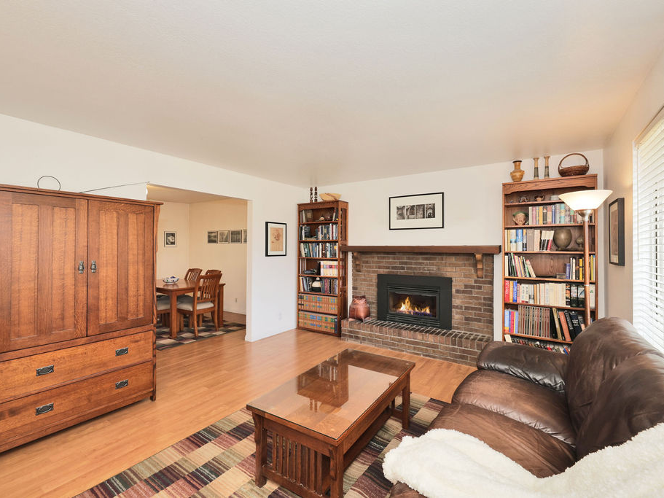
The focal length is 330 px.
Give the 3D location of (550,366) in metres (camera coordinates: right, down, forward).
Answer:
(1.42, 0.76, 2.13)

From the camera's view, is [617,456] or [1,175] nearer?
[617,456]

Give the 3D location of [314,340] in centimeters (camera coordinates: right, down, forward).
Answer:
(-25, 132, 471)

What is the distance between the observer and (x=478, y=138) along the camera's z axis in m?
3.07

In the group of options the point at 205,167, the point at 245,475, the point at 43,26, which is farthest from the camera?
the point at 205,167

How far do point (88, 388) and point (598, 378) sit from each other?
319cm

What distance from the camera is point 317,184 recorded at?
17.3ft

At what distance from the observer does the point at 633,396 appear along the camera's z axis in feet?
3.61

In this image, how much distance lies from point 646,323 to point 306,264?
13.9ft

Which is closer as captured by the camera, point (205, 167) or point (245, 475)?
point (245, 475)

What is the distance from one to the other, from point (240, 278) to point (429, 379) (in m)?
4.45

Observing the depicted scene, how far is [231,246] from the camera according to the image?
22.2 ft

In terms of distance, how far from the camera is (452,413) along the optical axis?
5.63 ft

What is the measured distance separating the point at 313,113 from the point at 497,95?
1284 millimetres

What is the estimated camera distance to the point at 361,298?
487 centimetres

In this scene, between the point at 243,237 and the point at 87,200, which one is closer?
the point at 87,200

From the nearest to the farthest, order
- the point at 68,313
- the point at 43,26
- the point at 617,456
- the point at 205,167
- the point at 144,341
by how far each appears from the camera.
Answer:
the point at 617,456
the point at 43,26
the point at 68,313
the point at 144,341
the point at 205,167

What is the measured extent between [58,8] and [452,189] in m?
3.99

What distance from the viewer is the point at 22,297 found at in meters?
2.13

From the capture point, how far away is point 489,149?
3.42m

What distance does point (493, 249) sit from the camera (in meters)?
3.82

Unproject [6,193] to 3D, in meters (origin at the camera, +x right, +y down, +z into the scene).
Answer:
(-2.06, -0.35, 2.06)

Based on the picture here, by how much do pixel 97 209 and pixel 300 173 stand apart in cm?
250
